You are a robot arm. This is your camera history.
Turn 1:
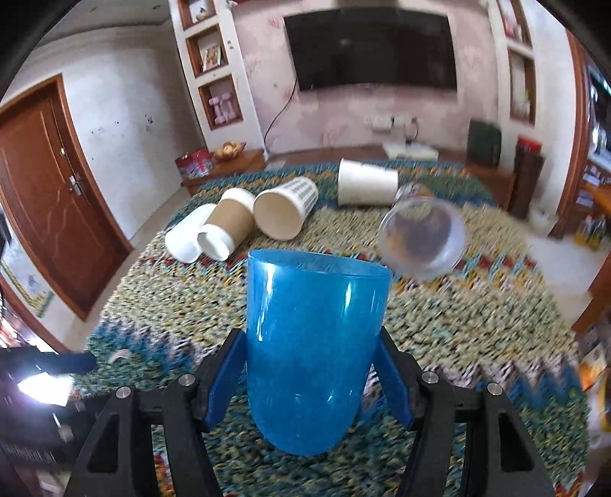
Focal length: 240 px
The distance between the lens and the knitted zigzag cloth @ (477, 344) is 16.5 centimetres.
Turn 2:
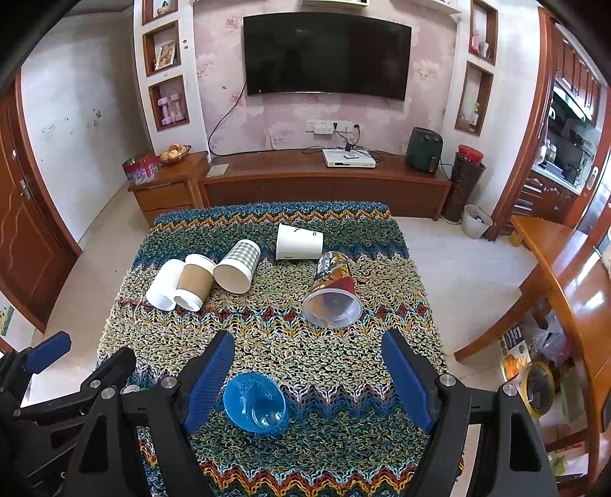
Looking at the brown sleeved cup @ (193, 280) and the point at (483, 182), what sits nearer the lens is the brown sleeved cup @ (193, 280).
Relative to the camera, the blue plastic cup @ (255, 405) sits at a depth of 29.6 centimetres.
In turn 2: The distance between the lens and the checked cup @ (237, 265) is 37.9 centimetres.
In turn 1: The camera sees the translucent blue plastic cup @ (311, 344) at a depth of 8.8 centimetres.
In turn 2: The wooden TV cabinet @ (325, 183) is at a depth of 139.3 centimetres.
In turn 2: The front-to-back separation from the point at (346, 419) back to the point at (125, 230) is 130.3 centimetres.
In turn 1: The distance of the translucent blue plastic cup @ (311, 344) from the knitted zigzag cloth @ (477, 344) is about 17.4 centimetres.
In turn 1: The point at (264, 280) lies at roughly 9.1 centimetres from the camera.
